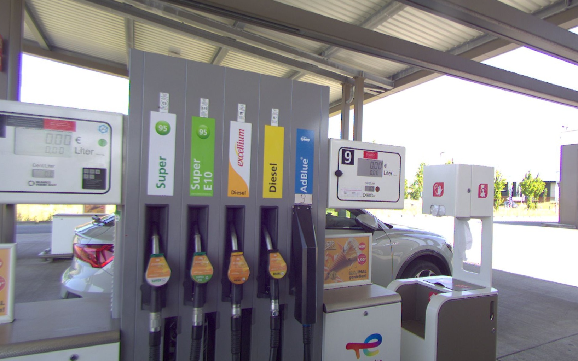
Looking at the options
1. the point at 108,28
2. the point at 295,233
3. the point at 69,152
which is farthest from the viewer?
the point at 295,233

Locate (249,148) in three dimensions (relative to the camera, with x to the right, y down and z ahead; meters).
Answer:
(-0.18, -0.15, 1.69)

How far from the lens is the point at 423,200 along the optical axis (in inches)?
98.2

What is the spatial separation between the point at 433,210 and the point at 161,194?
75.1 inches

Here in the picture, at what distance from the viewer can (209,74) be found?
4.69 feet

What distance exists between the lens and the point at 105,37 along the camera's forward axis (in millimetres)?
1441

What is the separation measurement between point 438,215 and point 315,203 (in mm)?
1235

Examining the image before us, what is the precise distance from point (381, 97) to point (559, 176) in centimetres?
1891

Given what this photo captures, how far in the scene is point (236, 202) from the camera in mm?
1595

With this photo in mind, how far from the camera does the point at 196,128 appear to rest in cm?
156

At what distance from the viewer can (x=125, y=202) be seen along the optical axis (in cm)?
145

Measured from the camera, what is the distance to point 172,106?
1484 mm

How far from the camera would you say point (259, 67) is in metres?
1.63

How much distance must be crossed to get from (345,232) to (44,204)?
2.70m

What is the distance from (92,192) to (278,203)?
70 cm

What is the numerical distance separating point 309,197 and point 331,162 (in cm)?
30

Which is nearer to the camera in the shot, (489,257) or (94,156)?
(94,156)

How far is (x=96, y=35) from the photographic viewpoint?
1.47m

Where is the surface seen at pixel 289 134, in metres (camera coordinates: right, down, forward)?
(0.00, -0.20, 1.56)

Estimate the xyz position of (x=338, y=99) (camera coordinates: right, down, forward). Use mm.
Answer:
(261, -409, 1839)

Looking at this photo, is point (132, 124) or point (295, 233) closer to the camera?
point (132, 124)

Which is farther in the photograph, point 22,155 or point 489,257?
point 489,257

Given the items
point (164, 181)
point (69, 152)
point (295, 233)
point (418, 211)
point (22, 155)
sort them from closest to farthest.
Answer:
point (22, 155)
point (69, 152)
point (164, 181)
point (418, 211)
point (295, 233)
